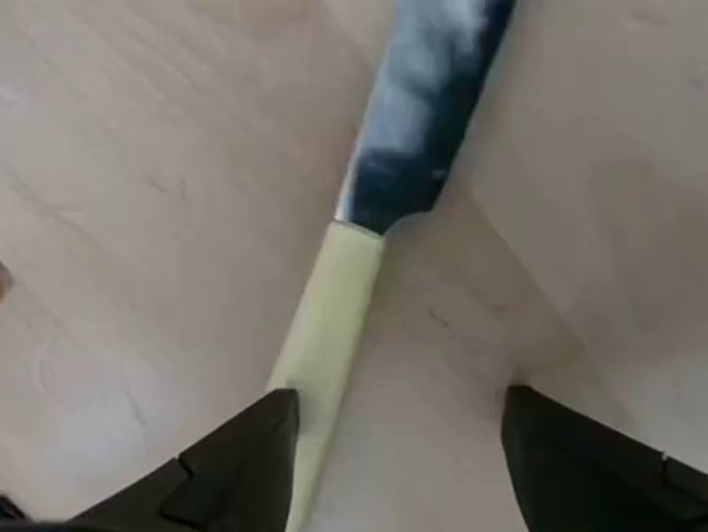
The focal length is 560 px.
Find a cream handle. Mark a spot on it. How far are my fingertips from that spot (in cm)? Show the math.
Where the fingertips would meet: pixel (397, 411), depth ≈ 10.9 cm
Cream handle: pixel (318, 346), depth ≈ 10.0 cm
Ahead = object depth − fingertip depth = 10.0 − 10.9 = -0.9 cm
Right of the fingertips ≈ -1.5 cm
Down from the fingertips ≈ -1.3 cm
Distance = √(ahead² + right² + down²) = √((-0.9)² + (-1.5)² + (-1.3)²) = 2.2 cm
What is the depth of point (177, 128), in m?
0.09
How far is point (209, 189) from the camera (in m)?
0.10
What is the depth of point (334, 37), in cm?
8.0
